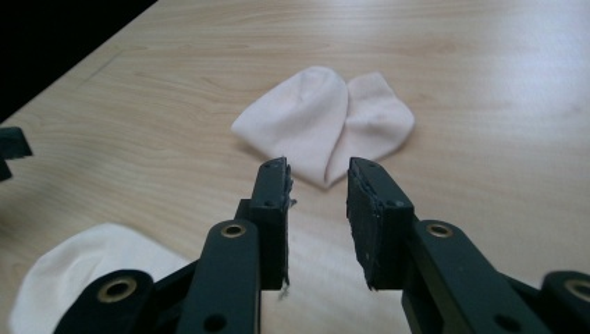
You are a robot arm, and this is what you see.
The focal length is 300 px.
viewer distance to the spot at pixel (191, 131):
26.7 cm.
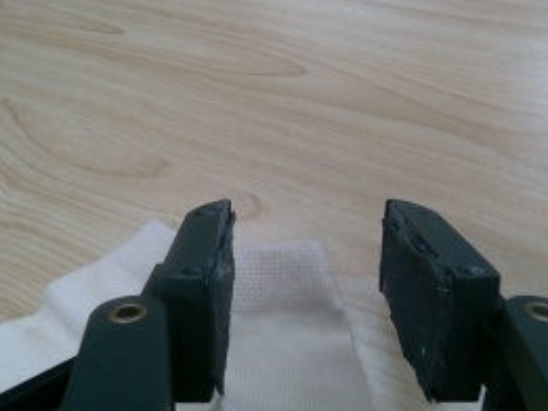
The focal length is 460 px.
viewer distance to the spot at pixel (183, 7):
22.2 cm.
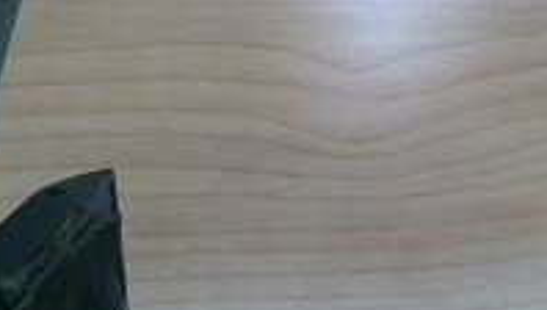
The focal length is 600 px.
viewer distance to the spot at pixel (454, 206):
13.4 cm.
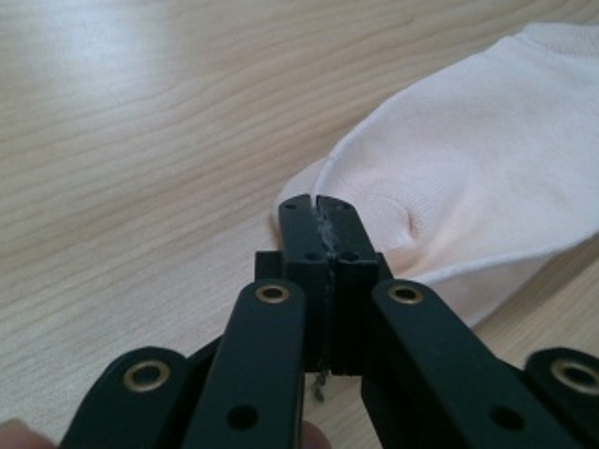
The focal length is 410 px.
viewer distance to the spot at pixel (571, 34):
18.4 cm.
